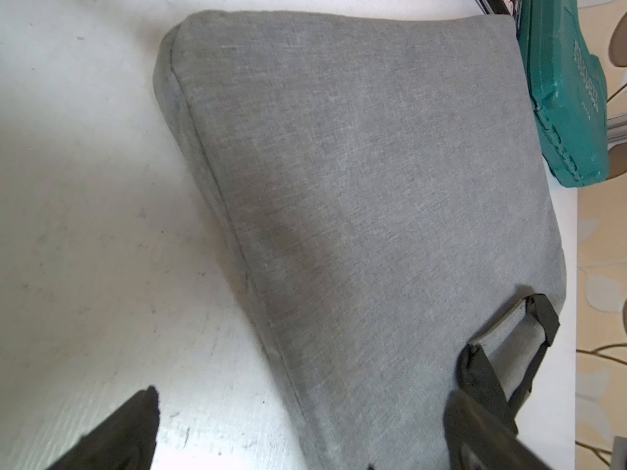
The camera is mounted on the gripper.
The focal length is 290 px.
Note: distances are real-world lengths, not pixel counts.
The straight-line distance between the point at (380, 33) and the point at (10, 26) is 0.178 m.
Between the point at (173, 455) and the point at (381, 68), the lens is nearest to the point at (173, 455).
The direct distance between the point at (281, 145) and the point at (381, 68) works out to 0.091 m.
